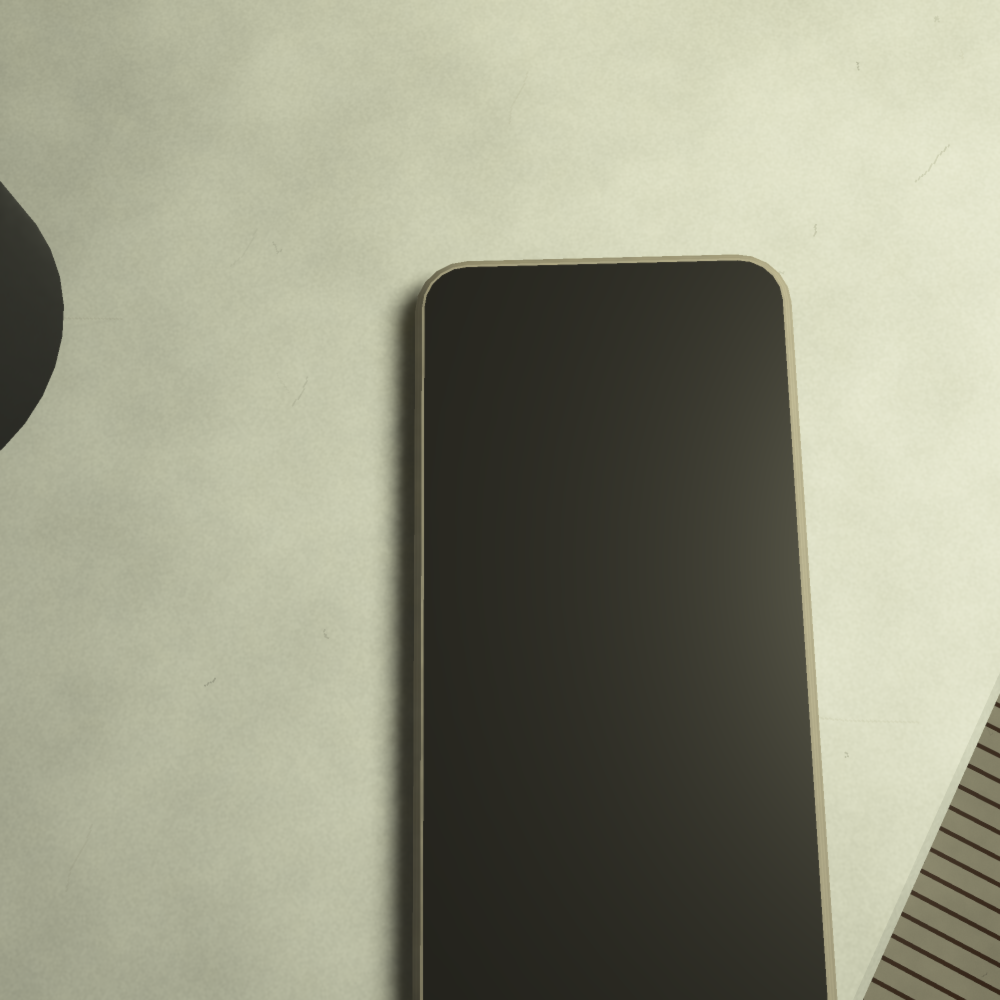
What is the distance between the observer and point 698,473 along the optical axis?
0.27 metres

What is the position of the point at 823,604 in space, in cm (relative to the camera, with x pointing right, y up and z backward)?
(6.2, -2.0, -26.8)

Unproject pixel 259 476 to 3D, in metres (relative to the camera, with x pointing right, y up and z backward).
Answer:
(-0.048, 0.005, -0.278)

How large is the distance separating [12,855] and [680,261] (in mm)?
171

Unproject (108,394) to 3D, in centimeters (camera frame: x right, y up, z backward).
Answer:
(-7.9, 2.1, -28.3)

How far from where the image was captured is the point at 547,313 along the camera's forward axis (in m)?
0.28

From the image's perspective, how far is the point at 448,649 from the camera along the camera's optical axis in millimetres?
260

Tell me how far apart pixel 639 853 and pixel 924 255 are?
13.3 centimetres

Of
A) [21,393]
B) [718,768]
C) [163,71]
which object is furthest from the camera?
[163,71]

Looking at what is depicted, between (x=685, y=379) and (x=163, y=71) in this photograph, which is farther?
(x=163, y=71)

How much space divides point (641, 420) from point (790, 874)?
88mm

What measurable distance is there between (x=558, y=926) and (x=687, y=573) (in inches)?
2.67

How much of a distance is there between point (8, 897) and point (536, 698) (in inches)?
4.13

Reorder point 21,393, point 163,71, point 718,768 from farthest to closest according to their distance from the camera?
point 163,71, point 21,393, point 718,768

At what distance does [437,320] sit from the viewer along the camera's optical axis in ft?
0.90

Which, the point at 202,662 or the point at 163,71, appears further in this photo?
the point at 163,71

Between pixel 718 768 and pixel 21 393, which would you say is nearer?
pixel 718 768

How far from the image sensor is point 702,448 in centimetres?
26.7

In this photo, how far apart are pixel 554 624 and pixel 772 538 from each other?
4.4cm

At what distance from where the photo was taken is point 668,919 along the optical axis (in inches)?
9.71

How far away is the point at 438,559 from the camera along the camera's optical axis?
0.866 ft

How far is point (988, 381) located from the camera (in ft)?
0.91

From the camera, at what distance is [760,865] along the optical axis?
9.78 inches
